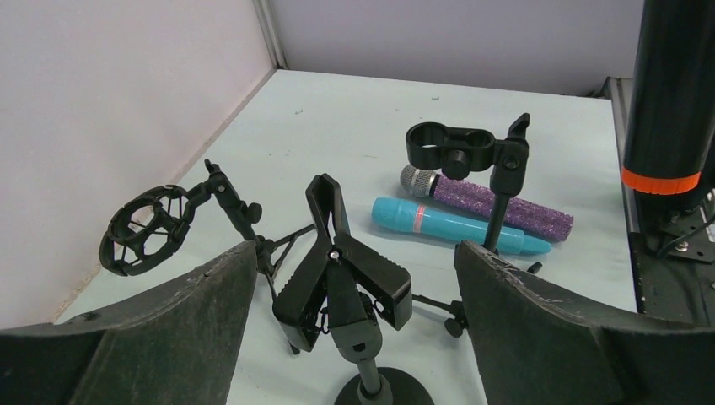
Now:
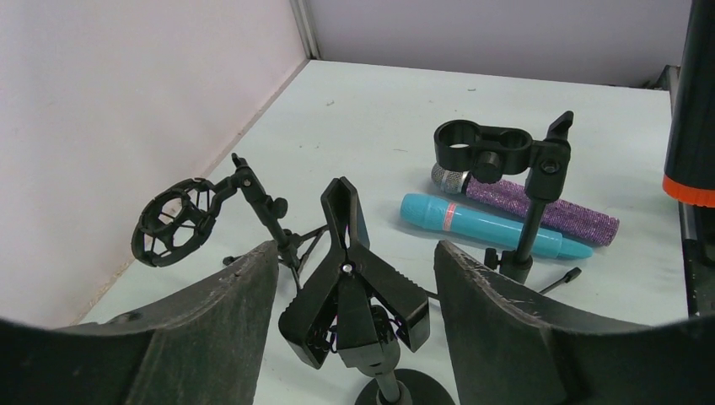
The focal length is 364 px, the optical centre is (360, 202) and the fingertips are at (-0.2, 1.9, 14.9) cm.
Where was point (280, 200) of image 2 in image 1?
[254, 205]
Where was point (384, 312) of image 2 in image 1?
[367, 297]
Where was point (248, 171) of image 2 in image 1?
[222, 177]
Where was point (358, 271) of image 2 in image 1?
[345, 256]
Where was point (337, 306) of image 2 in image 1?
[327, 290]
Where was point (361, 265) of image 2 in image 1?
[347, 251]
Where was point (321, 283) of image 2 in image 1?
[311, 269]
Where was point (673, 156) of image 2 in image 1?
[629, 149]
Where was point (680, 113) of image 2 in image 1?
[634, 110]
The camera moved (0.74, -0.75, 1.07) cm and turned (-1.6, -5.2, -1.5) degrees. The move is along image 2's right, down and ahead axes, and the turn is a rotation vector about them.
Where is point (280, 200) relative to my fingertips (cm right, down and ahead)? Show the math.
Match in image 1: (254, 205)
Lens distortion: small
Without the rotation = (254, 205) rotated by (1.6, 5.2, 1.5) degrees = (289, 193)
Shift in x = 289 − 280 = 9 px, too small to triangulate
Estimated depth ≈ 37.7 cm
Right of the camera = (x − centre x) × depth ÷ focal length = (280 − 360) × 37.7 ÷ 364 = -8.3 cm
Down from the camera = (y − centre y) × depth ÷ focal length = (200 − 202) × 37.7 ÷ 364 = -0.2 cm
Offset = (right, down, depth) − fingertips = (-8.3, -0.2, 37.7) − (-0.2, 1.9, 14.9) = (-8.1, -2.1, 22.8) cm
Between the fingers? no
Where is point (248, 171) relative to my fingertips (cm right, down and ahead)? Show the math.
Match in image 1: (222, 177)
Lens distortion: small
Without the rotation = (222, 177) rotated by (1.6, 5.2, 1.5) degrees = (259, 165)
Shift in x = 259 − 248 = 11 px
Pixels from centre = 259 − 360 = -101 px
Depth = (focal length × move right − pixels from centre × move ahead) ÷ shift = (364 × 0.74 − (-101) × 1.07) ÷ 11 = (269.36 − (-108.07)) ÷ 11 = 377.43 ÷ 11 = 34.3 cm
Right of the camera = (x − centre x) × depth ÷ focal length = (248 − 360) × 34.3 ÷ 364 = -10.6 cm
Down from the camera = (y − centre y) × depth ÷ focal length = (171 − 202) × 34.3 ÷ 364 = -2.9 cm
Offset = (right, down, depth) − fingertips = (-10.6, -2.9, 34.3) − (-0.2, 1.9, 14.9) = (-10.4, -4.8, 19.4) cm
Between the fingers? no
